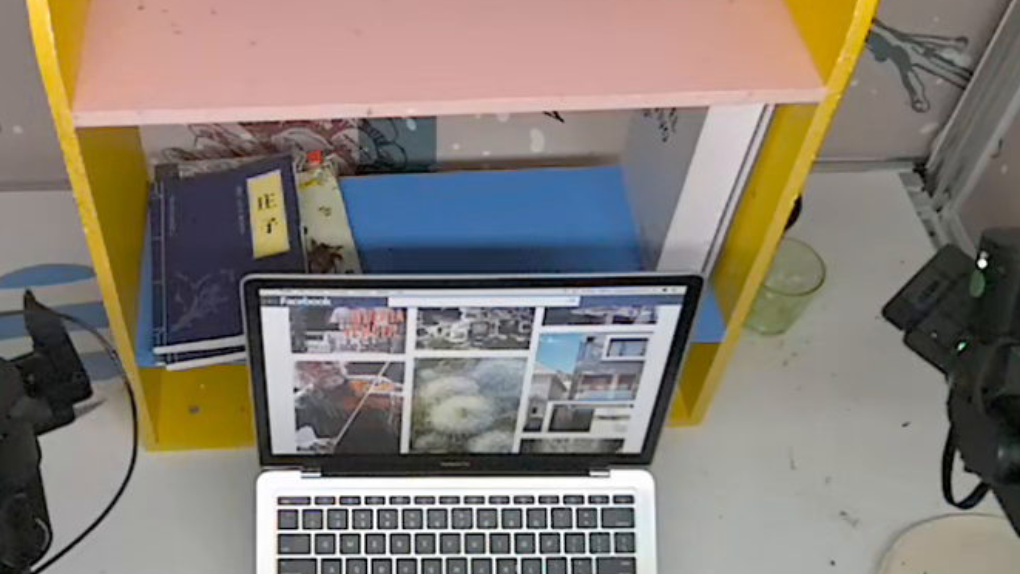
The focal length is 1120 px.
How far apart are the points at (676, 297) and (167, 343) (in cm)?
39.8
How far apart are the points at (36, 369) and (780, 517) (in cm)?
65.7
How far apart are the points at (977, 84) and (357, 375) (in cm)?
80.9
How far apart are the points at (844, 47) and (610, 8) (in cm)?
15.8
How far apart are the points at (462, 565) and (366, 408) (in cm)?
15.2
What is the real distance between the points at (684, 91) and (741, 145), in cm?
13.6
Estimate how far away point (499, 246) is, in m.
0.984
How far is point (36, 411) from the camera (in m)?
0.708
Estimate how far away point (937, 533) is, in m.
0.955
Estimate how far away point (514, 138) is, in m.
1.258
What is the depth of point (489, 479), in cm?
86.1
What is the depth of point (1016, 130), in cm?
117.5
